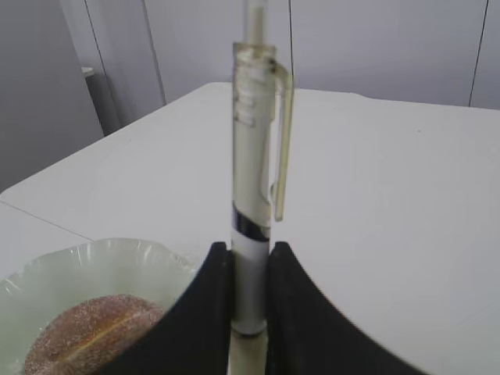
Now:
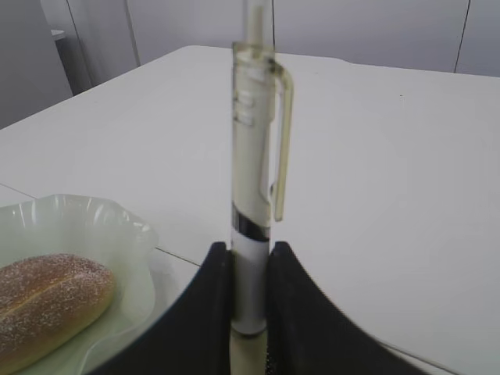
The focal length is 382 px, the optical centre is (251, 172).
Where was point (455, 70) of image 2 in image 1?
[469, 104]
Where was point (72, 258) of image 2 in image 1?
[129, 298]
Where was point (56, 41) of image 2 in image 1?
[86, 78]
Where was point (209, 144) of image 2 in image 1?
hidden
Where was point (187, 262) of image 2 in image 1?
hidden
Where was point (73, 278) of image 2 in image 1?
[132, 317]
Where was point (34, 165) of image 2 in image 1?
[79, 204]
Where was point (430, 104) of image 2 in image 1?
[446, 140]
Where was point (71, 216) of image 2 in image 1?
[122, 257]
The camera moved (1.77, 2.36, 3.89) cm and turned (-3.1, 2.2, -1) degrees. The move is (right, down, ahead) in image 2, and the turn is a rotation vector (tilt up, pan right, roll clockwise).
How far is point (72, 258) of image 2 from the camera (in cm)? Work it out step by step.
Match in image 1: (129, 298)
Lens distortion: small
Corrected for the turn = (129, 298) rotated by (3.1, -2.2, 1) degrees = (113, 275)
Disparity in x = 113 - 72 = 41 px
Pixels from centre = 113 - 251 = -138 px
Depth = (focal length × move right - pixels from centre × move ahead) / disparity = (382 × 1.77 - (-138) × 3.89) / 41 = (676.14 - (-536.82)) / 41 = 1212.96 / 41 = 29.6 cm
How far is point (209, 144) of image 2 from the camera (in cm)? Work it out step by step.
Match in image 1: hidden, so can't triangulate
Depth ≈ 54.6 cm
